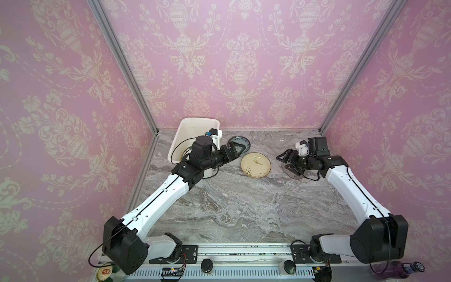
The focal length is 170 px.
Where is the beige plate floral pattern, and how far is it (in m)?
(256, 165), 1.045 m
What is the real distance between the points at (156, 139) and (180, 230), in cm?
65.2
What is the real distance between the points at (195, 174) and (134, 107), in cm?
73.0
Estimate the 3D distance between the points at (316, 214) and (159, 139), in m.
1.052
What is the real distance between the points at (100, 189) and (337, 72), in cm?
130.1
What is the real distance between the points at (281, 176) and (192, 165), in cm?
60.3
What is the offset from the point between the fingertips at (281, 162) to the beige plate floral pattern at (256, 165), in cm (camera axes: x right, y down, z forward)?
-8.6, 3.7, 21.5
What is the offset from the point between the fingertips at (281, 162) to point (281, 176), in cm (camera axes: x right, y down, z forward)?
5.6, 9.7, 17.2
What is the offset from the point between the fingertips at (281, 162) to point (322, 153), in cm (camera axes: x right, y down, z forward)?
9.6, -4.8, -19.2
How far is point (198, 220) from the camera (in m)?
0.853
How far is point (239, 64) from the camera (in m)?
0.915
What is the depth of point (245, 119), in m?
1.205
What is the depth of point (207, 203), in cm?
90.5
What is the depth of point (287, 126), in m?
1.261
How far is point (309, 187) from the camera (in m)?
0.960
